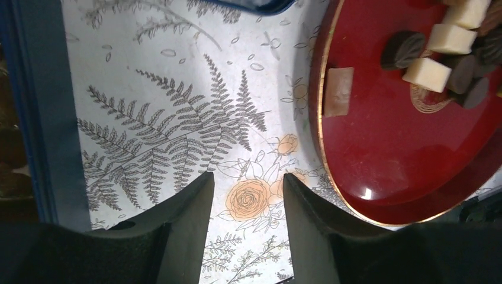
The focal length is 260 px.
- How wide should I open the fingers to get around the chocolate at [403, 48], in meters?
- Approximately 0.026 meters.
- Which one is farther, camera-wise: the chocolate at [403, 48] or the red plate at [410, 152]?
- The red plate is the more distant one.
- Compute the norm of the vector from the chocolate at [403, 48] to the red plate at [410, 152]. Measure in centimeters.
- Estimated: 11.6 centimeters.
